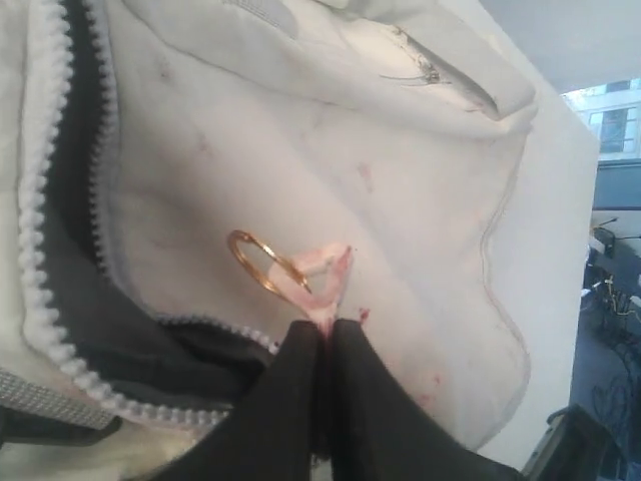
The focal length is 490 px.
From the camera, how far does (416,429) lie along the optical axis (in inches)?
2.87

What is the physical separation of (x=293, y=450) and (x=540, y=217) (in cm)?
63.4

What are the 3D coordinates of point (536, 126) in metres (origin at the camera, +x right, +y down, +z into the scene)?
(0.278, -0.117, 0.636)

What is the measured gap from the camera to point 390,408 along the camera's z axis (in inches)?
3.09

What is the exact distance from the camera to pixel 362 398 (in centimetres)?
8.1

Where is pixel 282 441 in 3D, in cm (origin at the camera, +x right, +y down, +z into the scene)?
(-0.5, 3.1, 6.8)

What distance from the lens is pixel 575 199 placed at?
0.71 meters

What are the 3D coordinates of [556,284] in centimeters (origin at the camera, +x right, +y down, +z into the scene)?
(30.9, 8.6, 64.9)

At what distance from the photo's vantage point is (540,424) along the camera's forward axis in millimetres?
591

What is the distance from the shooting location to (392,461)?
0.209 ft

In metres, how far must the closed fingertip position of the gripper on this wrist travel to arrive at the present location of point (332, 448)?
0.02

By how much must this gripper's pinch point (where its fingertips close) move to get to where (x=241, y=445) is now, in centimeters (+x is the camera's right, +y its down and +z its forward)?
(-1.2, -0.1, -5.3)

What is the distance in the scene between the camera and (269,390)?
0.08 metres

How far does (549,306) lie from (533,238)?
9.0 cm

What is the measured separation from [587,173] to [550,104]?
0.482 feet

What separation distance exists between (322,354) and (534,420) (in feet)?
1.90

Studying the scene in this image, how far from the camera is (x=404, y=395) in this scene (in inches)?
3.28

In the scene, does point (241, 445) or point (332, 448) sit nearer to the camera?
point (241, 445)

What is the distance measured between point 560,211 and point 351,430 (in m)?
0.68

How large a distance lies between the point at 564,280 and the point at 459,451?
0.68 meters

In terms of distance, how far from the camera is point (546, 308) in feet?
2.04
